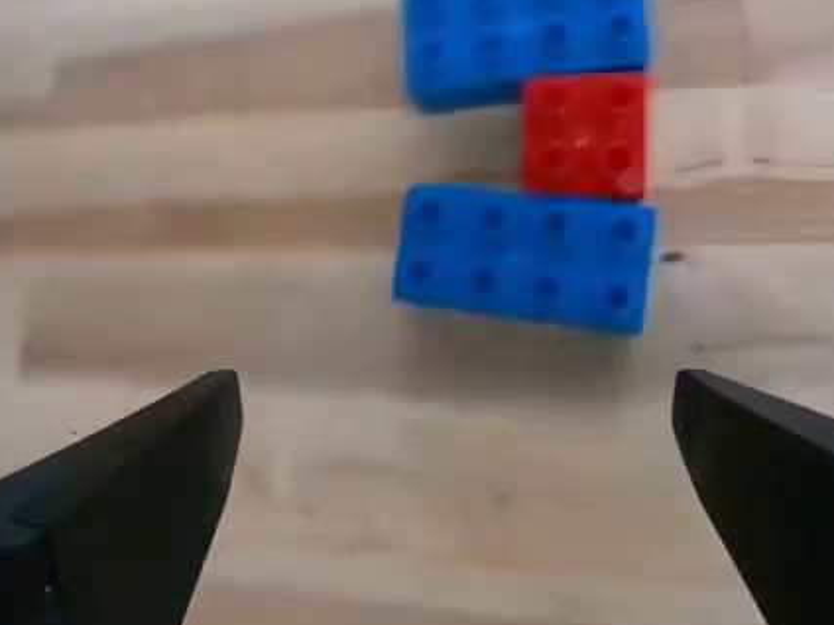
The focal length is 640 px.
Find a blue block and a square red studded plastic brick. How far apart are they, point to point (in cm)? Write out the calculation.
Blue block: at (502, 26), depth ≈ 17.7 cm
Square red studded plastic brick: at (581, 109), depth ≈ 16.9 cm
Gap in the image plane ≈ 3.2 cm
Depth gap = 17.7 − 16.9 = 0.8 cm
Total distance = √(gap in the image plane² + depth gap²) = √(3.2² + 0.8²) = 3.3 cm
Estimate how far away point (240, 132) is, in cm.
21.5
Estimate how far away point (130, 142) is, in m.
0.224
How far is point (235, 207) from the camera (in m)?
0.212
